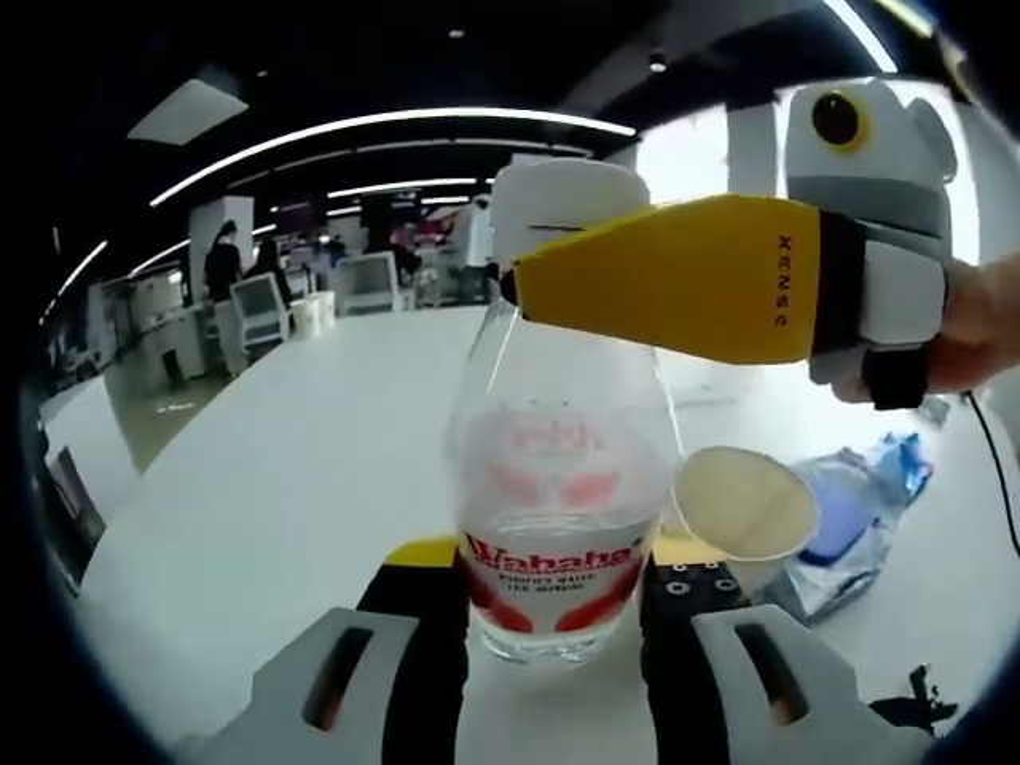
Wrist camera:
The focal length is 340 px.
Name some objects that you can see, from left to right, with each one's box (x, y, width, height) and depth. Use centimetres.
1. paper cup: [292, 298, 28, 41]; 56.9 cm
2. paper cup: [312, 290, 24, 40]; 64.7 cm
3. white office chair: [333, 252, 80, 64]; 200.8 cm

